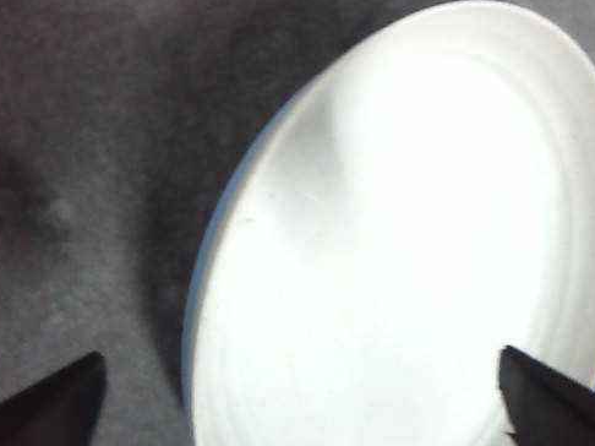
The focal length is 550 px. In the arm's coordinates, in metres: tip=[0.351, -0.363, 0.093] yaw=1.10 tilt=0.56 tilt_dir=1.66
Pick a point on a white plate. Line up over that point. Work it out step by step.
White plate: pixel (418, 279)
Spot straight below the gripper: (223, 316)
Error right in the picture ≈ 0.079 m
Error up in the picture ≈ 0.003 m
Picture right, in the arm's axes = (cos(yaw), sin(yaw)) = (cos(1.10), sin(1.10)) = (0.454, 0.891)
Picture up, in the arm's axes = (-sin(yaw), cos(yaw)) = (-0.891, 0.454)
Move = error right · picture right + error up · picture up = 0.079 · (0.454, 0.891) + 0.003 · (-0.891, 0.454) = (0.033, 0.072) m
New position = tip + move = (0.351, -0.363) + (0.033, 0.072) = (0.384, -0.291) m
Length of the move = √(0.033² + 0.072²) = 0.079 m
Already lined up (within 0.02 m)? 0.079 ≥ 0.02, so no
